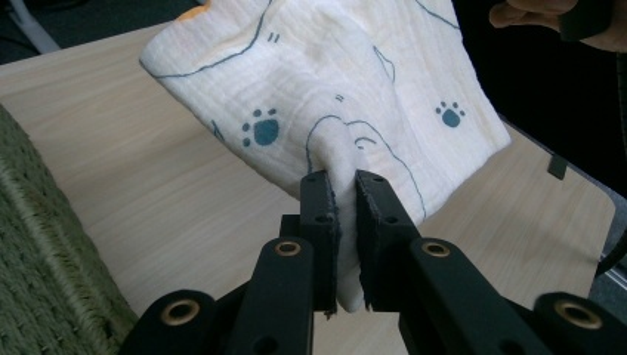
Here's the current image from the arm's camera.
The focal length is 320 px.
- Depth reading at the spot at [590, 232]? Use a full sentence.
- The camera is separated from the spot at [590, 232] by 15.1 inches.
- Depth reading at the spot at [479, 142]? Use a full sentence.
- The camera is separated from the spot at [479, 142] by 6.5 inches.
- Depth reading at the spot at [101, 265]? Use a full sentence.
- The camera is separated from the spot at [101, 265] by 9.1 inches.
